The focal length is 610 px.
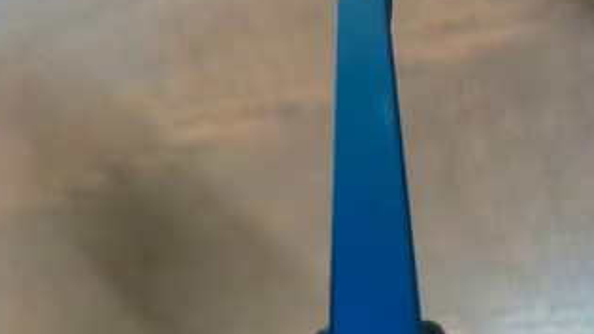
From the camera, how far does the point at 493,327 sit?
12.29 inches

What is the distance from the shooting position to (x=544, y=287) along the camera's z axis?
299 millimetres

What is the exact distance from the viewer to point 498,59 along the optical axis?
0.324 m

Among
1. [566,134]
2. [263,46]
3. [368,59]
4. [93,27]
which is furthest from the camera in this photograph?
[93,27]

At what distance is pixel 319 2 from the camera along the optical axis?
39.8cm

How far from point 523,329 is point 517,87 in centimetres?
12.6

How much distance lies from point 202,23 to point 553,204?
28.2 cm

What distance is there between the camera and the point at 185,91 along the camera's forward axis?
1.508ft

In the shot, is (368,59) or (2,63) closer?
(368,59)

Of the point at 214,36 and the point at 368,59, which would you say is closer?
the point at 368,59

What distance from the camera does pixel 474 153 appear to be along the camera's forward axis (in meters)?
0.327

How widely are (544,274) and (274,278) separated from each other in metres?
0.170

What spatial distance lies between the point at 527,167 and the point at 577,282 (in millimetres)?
63

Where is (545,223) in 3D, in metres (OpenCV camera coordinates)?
(0.127, 0.029, 0.301)

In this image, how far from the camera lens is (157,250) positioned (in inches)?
18.10

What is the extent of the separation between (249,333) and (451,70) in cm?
21.0

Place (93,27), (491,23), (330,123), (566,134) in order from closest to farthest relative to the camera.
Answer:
(566,134)
(491,23)
(330,123)
(93,27)

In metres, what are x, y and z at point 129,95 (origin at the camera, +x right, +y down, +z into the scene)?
(-0.129, -0.056, 0.495)

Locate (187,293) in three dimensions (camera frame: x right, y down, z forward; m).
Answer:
(-0.075, 0.088, 0.438)

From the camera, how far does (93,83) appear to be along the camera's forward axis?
20.50 inches

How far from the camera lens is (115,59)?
0.508 meters
